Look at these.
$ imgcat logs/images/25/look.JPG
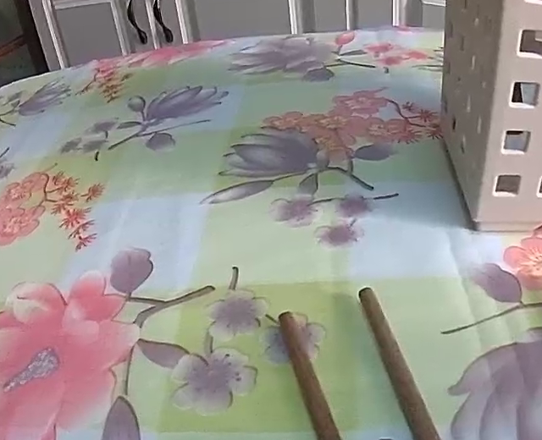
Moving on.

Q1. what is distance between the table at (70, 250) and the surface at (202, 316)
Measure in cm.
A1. My estimate is 7.8cm.

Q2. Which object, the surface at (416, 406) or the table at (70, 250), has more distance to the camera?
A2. Probably the table at (70, 250).

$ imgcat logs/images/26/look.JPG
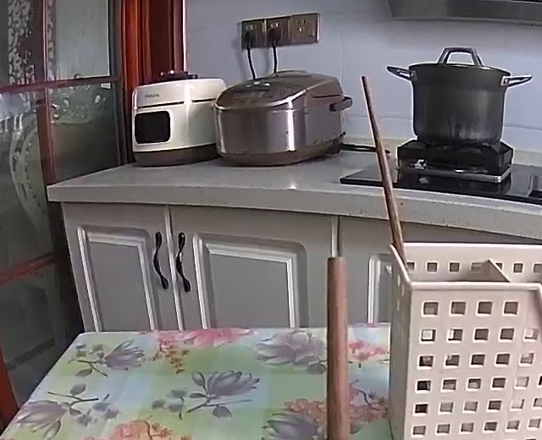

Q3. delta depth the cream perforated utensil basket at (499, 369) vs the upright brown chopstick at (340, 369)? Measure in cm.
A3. Approximately 14.6cm.

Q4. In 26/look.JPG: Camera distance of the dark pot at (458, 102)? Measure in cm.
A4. The depth is 95.3cm.

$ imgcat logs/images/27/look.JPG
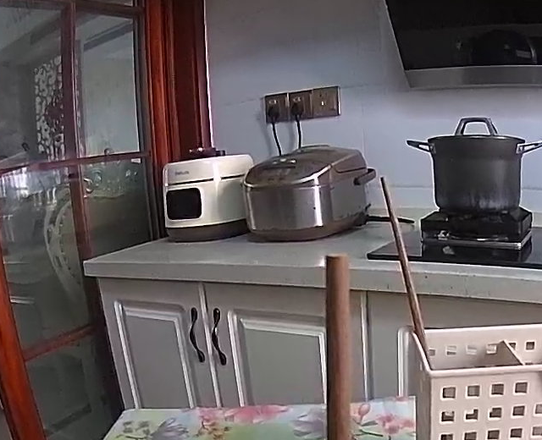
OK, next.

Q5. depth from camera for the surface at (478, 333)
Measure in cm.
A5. Looks like 38.3cm.

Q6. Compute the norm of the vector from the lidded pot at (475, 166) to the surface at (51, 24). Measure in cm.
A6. The distance is about 124.7cm.

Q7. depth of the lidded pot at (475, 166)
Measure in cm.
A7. The lidded pot at (475, 166) sits about 98.7cm away.

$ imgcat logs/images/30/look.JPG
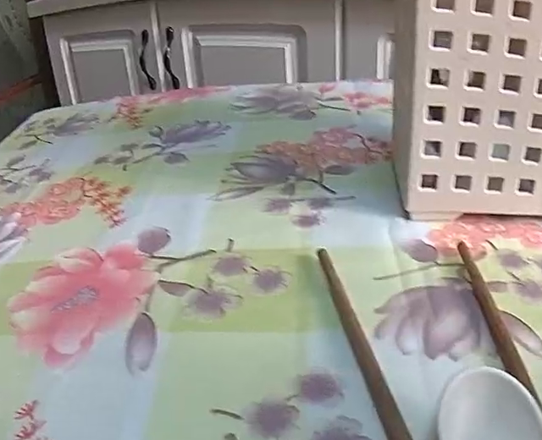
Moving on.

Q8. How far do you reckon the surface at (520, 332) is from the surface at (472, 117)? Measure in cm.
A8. It's about 10.4cm.

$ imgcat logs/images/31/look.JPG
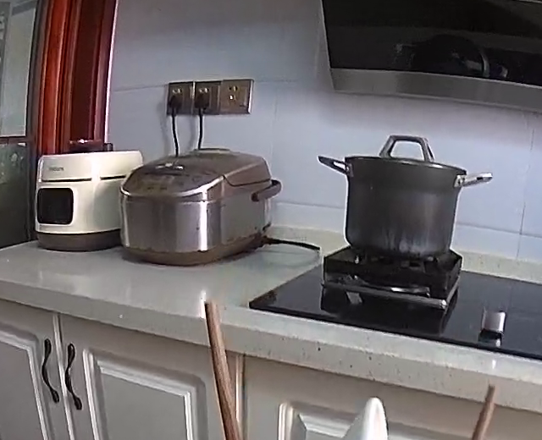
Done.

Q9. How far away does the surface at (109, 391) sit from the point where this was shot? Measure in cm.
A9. Approximately 84.8cm.

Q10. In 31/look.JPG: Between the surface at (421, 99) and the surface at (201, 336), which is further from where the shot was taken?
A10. Probably the surface at (421, 99).

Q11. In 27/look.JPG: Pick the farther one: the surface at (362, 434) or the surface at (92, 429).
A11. The surface at (92, 429).

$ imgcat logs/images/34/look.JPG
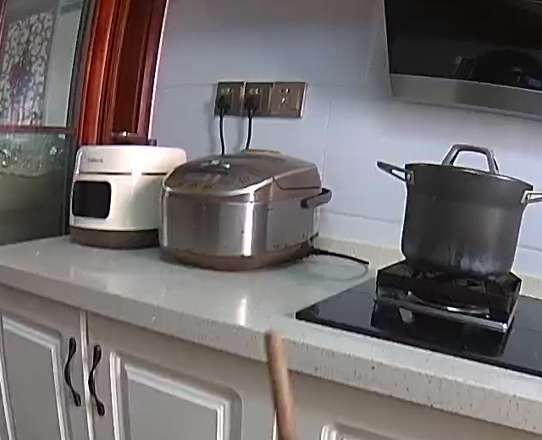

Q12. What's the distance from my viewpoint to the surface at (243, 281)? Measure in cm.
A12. Around 88.0cm.

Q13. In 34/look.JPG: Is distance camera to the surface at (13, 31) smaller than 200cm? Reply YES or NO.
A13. YES

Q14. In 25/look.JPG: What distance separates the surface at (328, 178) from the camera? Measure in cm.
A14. 22.6cm from the camera.

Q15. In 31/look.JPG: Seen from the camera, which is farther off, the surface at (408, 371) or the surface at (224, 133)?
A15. The surface at (224, 133) is farther.

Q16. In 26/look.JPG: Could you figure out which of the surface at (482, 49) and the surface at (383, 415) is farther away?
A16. The surface at (482, 49) sits farther back.

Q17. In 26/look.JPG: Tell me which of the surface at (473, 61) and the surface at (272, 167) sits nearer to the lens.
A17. It's the surface at (473, 61).

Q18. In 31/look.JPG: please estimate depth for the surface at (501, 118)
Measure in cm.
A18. I'd say 105.8cm.

